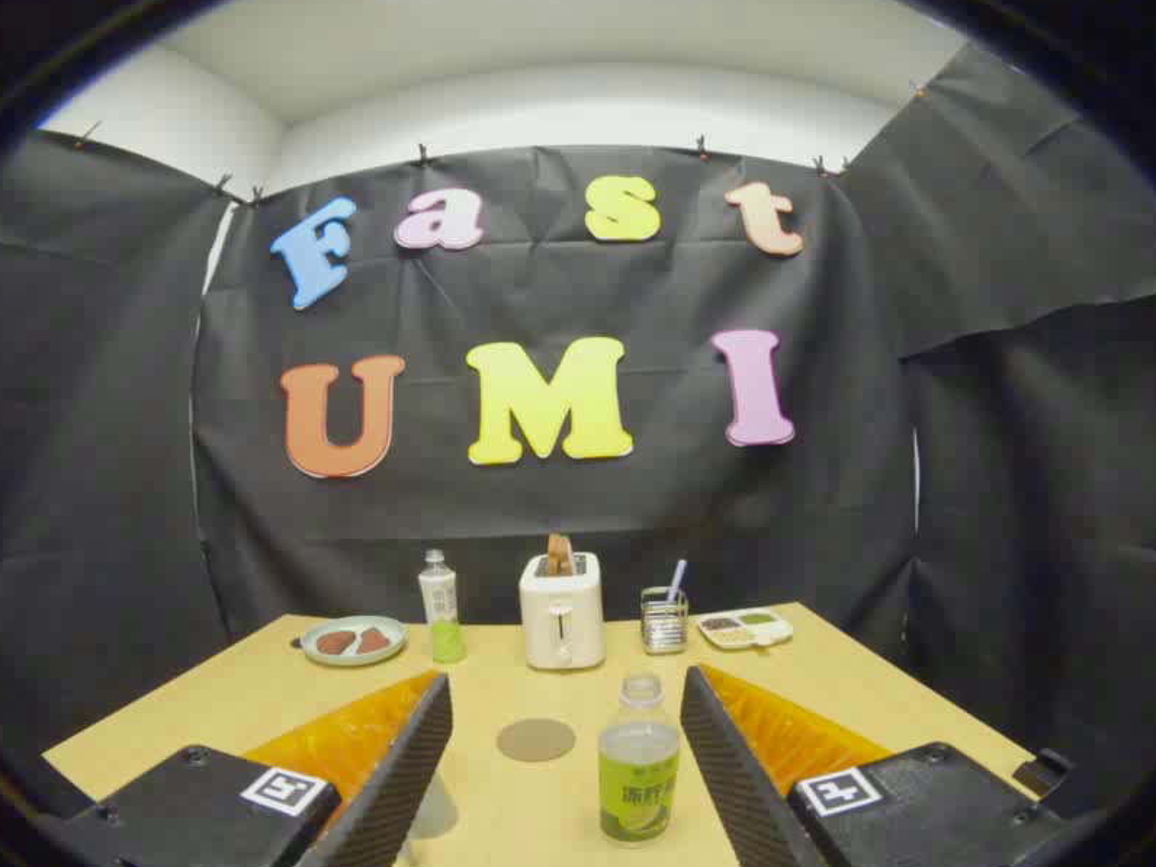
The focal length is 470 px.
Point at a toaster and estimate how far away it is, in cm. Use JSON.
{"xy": [562, 613], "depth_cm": 67.2}
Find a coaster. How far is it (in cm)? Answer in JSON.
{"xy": [536, 739], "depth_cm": 48.4}
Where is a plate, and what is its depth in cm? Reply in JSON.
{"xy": [352, 641], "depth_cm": 74.2}
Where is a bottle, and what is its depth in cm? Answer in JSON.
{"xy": [636, 761], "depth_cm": 27.0}
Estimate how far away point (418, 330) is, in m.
0.973
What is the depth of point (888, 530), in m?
0.929
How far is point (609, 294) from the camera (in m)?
0.998
